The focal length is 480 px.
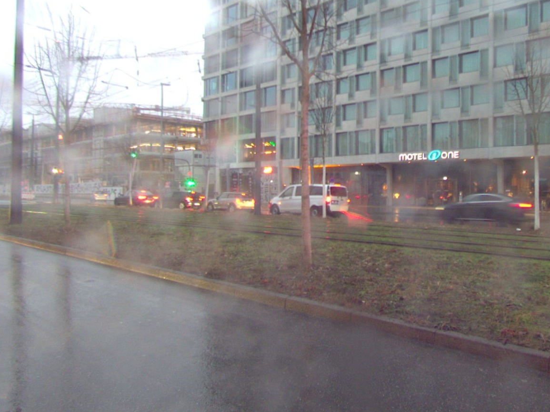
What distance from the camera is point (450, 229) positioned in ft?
51.9

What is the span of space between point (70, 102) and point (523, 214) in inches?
727

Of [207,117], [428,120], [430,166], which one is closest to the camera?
[428,120]

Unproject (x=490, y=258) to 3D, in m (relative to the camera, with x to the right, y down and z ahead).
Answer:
(3.89, 0.93, 8.22)

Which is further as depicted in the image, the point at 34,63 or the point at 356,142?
the point at 356,142

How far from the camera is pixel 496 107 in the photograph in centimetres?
3591

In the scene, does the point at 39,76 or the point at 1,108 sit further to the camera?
the point at 1,108

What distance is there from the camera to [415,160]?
137 feet

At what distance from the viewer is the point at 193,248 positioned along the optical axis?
1139cm

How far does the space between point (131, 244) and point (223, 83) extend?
59002 millimetres

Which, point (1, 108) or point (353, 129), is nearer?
point (1, 108)

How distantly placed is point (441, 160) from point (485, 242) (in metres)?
30.2

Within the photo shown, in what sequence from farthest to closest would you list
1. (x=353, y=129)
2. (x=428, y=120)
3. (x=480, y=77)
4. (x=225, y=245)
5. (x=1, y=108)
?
(x=353, y=129) → (x=428, y=120) → (x=480, y=77) → (x=1, y=108) → (x=225, y=245)

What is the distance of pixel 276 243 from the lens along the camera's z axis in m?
11.8

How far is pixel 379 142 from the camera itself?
4501cm

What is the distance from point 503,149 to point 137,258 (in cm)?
3372

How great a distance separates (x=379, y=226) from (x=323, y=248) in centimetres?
751

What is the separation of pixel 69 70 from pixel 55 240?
5.45 metres

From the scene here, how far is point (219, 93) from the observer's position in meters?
68.2

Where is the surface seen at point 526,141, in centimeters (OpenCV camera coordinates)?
(1951, -485, 3437)

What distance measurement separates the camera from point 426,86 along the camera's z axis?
40995mm

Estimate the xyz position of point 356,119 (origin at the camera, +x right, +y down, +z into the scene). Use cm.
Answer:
(832, -852, 4706)

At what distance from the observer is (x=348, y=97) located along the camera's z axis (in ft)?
157
